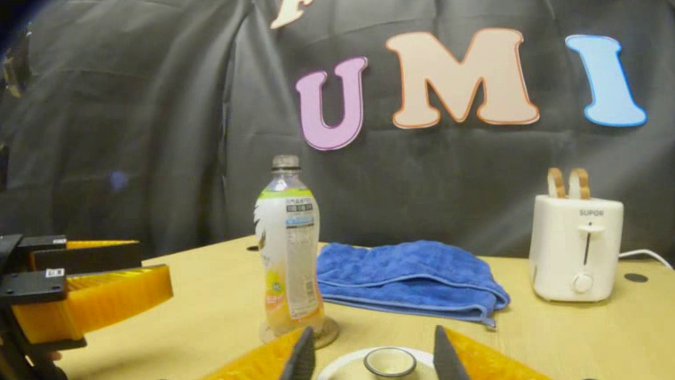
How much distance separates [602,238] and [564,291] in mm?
98

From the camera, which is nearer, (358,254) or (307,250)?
(307,250)

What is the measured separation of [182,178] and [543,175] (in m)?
1.15

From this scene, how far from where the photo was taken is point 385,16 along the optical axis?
30.34 inches

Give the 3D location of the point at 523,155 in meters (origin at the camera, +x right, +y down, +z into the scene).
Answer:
(0.425, -0.102, 0.558)

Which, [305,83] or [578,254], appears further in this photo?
[305,83]

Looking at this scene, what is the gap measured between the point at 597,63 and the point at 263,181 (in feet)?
3.56

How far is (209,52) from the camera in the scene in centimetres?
106.5

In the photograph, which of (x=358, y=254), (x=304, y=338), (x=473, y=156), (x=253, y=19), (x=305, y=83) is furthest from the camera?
(x=253, y=19)

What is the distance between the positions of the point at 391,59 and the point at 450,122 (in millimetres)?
288

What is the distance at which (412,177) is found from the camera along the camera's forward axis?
2.356 feet

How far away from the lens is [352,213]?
0.81 m

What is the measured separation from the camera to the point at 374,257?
0.47m

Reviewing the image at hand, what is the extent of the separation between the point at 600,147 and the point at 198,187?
1264 mm

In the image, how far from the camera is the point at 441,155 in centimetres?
67.6

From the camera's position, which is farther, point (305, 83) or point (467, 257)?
point (305, 83)

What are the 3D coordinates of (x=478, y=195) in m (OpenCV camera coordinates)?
(0.333, 0.010, 0.621)

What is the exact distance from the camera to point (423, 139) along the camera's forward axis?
2.310 ft

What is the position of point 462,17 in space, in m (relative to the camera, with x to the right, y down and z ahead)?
(0.329, -0.591, 0.636)

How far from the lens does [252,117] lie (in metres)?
1.01

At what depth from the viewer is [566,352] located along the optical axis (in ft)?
0.54

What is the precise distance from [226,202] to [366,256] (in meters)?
0.76

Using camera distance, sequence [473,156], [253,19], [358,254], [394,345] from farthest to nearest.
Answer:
1. [253,19]
2. [473,156]
3. [358,254]
4. [394,345]
